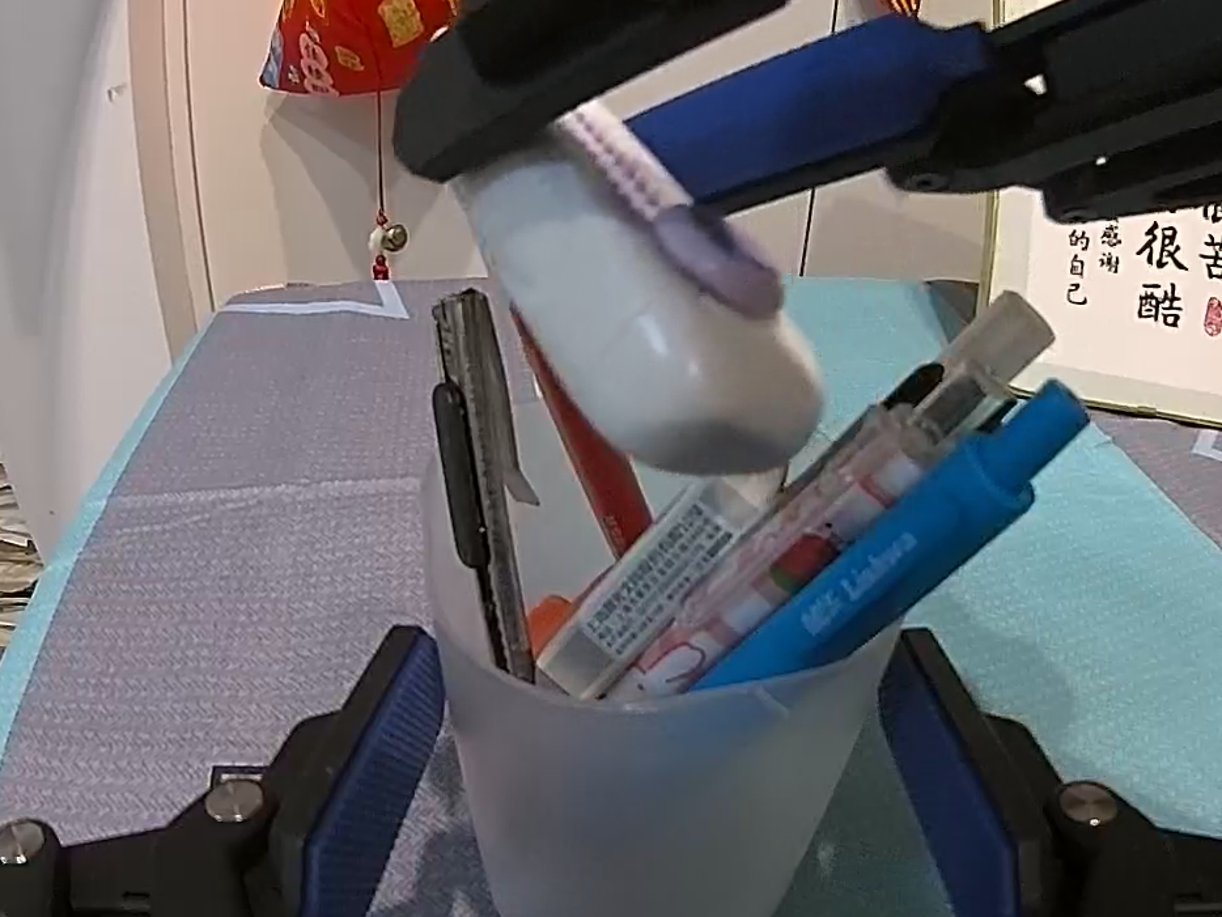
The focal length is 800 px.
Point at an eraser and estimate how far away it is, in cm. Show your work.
Pixel: (654, 343)
Endpoints: (552, 368), (747, 239)
Apparent size = √((747 - 552)² + (368 - 239)²) = 234 px
True size ≈ 2.2 cm
Distance = focal length × true size / apparent size = 800 × 2.2 / 234 = 7.5 cm
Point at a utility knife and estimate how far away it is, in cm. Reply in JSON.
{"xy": [478, 474], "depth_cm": 10.5}
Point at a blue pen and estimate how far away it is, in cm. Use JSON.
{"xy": [890, 565], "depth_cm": 8.4}
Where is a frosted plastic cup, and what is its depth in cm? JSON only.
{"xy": [661, 814], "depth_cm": 9.6}
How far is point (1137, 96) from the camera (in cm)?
7.3
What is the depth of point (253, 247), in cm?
58.6
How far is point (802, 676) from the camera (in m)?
0.089
